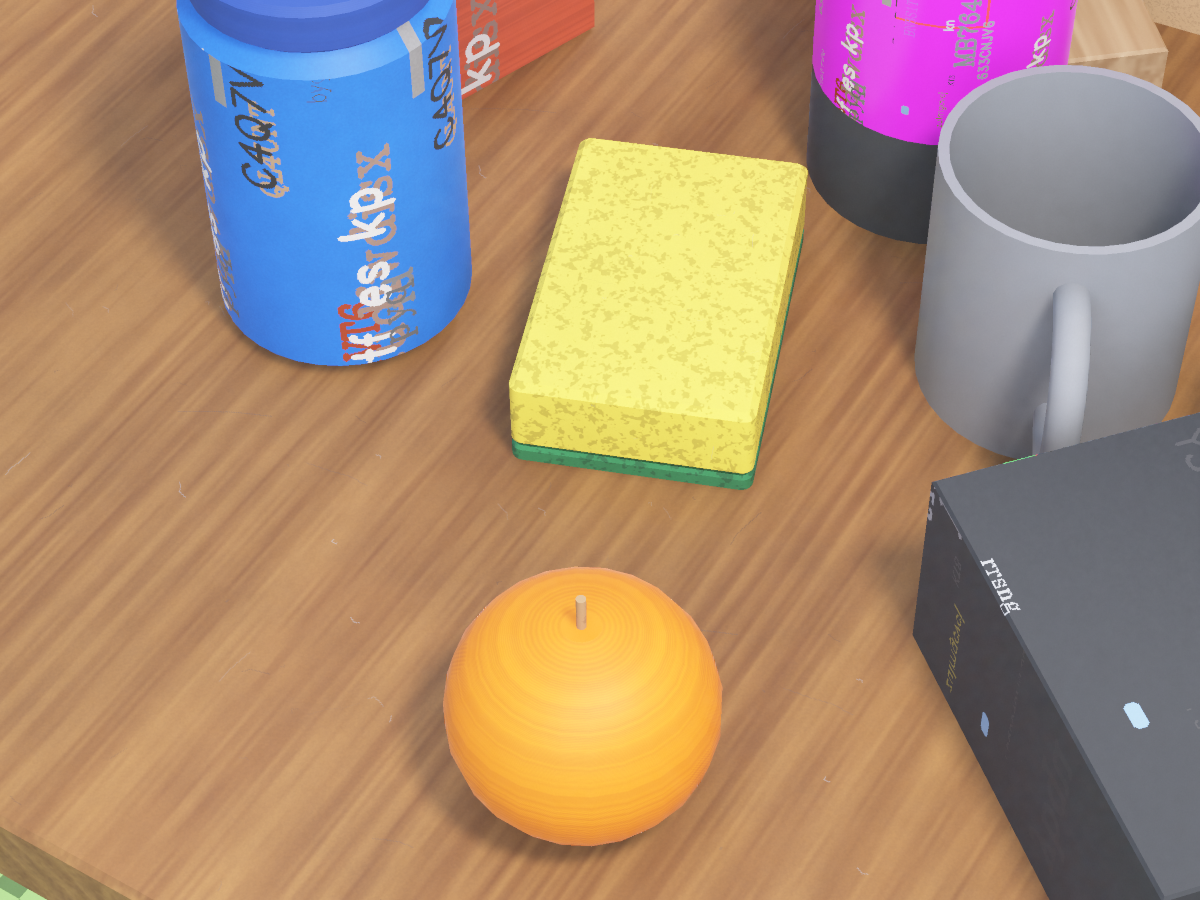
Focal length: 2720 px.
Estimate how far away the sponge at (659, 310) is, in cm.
77.2
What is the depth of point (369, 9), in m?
0.696
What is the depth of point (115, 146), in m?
0.856
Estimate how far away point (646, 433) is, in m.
0.746
